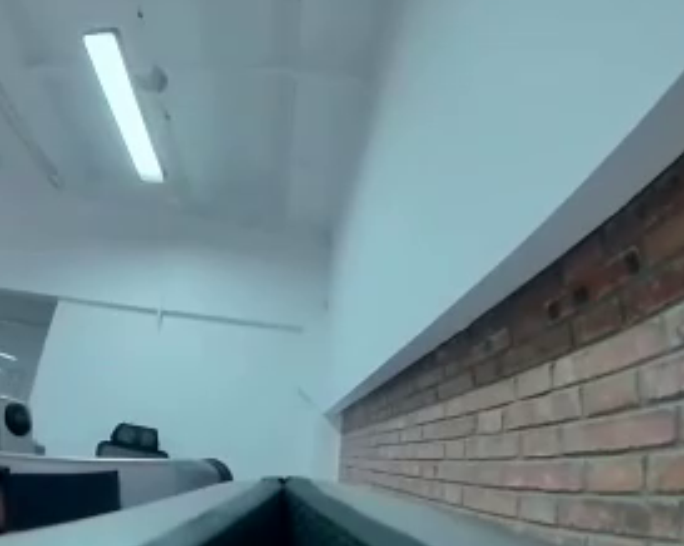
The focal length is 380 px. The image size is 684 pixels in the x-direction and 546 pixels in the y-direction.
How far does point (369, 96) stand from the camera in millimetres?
2146

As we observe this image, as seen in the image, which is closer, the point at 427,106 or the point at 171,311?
the point at 427,106

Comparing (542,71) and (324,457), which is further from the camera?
(324,457)

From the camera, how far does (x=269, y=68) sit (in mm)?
2166

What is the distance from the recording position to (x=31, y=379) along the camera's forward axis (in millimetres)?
2853

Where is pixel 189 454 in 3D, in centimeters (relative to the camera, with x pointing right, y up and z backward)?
(-112.4, -137.7, -250.3)

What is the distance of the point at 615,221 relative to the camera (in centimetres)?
54.8

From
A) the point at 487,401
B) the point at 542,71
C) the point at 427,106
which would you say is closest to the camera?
the point at 542,71

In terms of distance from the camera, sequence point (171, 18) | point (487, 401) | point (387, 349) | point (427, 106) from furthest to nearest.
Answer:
point (171, 18) → point (387, 349) → point (427, 106) → point (487, 401)

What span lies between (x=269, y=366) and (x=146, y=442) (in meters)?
1.108

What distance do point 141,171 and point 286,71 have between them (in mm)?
1291

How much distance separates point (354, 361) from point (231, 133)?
1.936m

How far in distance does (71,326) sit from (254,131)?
2.288 m

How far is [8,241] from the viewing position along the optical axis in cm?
293.9

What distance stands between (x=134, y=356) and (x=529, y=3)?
3.198 m

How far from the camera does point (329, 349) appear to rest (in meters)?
2.811

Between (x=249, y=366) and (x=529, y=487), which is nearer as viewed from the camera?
(x=529, y=487)

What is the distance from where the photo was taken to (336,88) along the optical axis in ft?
7.251

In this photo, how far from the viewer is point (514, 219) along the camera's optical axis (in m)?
0.612

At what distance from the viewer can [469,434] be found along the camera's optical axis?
0.907 metres

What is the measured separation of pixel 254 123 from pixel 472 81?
6.946 feet

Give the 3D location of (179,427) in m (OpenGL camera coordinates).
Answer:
(-1.229, -1.190, -2.580)

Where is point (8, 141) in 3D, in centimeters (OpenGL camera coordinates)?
(-335.5, 143.4, -289.2)
